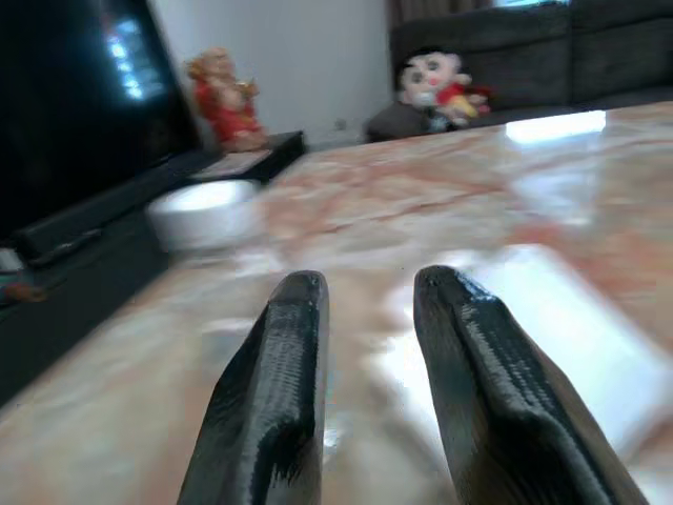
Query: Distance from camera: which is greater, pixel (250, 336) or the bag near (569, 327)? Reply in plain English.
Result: Between pixel (250, 336) and the bag near (569, 327), the more distant from the lens is the bag near (569, 327).
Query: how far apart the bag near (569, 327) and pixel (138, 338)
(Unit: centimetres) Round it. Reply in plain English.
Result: Straight-line distance, the bag near (569, 327) to pixel (138, 338): 31 centimetres.
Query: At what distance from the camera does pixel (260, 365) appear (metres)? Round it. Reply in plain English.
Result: The camera sees pixel (260, 365) at a depth of 0.06 metres.
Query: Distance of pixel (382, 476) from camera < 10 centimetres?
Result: No
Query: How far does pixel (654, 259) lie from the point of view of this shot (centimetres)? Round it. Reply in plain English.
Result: The distance from the camera to pixel (654, 259) is 29 centimetres.
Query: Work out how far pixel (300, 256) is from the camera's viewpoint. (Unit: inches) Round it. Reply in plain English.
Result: From where the picture was taken, pixel (300, 256) is about 17 inches away.
